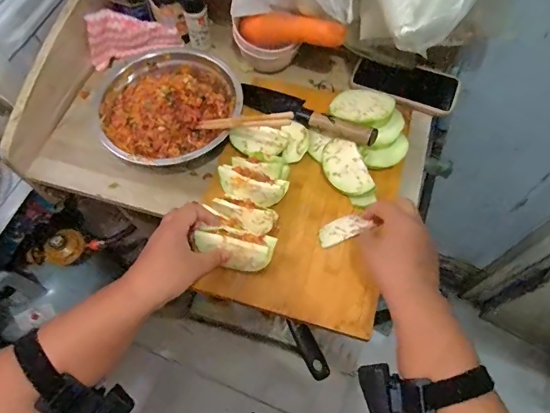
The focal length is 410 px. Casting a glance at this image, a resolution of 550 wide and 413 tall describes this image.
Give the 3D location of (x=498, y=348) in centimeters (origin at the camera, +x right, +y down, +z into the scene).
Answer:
(68.4, 43.4, 125.2)

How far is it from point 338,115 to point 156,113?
0.849 feet

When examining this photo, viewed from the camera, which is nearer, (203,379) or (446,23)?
(446,23)

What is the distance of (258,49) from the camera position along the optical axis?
645mm

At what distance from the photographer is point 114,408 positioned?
41.3 centimetres

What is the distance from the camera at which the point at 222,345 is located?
144.4cm

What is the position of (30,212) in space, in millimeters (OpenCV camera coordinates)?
(-492, 13, 821)

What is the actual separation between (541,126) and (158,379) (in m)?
1.328

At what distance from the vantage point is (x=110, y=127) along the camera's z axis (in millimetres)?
580

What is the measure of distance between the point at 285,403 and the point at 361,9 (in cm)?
124.8

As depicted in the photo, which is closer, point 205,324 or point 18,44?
point 18,44

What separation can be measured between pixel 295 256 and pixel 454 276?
1.018 m

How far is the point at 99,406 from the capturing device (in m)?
0.405

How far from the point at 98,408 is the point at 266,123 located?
1.167ft

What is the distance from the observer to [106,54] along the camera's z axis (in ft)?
2.283

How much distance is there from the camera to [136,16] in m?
0.690

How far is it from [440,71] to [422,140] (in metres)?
0.149

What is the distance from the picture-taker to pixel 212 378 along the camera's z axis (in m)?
1.432

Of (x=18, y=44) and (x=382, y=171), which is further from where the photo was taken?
(x=18, y=44)

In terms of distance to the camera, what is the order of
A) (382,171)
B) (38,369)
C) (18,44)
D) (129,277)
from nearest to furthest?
(38,369)
(129,277)
(382,171)
(18,44)

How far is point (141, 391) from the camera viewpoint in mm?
1388

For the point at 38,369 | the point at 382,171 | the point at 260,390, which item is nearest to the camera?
the point at 38,369

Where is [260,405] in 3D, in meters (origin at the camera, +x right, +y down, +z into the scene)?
(-0.049, 0.680, 1.399)
